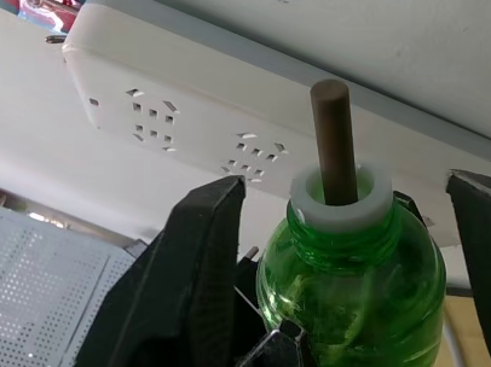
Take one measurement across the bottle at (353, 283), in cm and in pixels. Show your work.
Real span ≈ 3.6 cm
Opposite edges: (299, 324), (426, 231)
Apparent span = sqrt((426 - 299)^2 + (324 - 231)^2) = 157 px
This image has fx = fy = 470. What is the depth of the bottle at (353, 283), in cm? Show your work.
Depth = focal length * real span / apparent span = 470 * 3.6 / 157 = 10.8 cm
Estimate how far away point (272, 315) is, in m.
0.11
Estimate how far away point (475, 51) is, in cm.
13.3
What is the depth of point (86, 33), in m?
0.14
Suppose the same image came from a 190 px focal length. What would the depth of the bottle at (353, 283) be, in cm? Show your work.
Depth = focal length * real span / apparent span = 190 * 3.6 / 157 = 4.4 cm
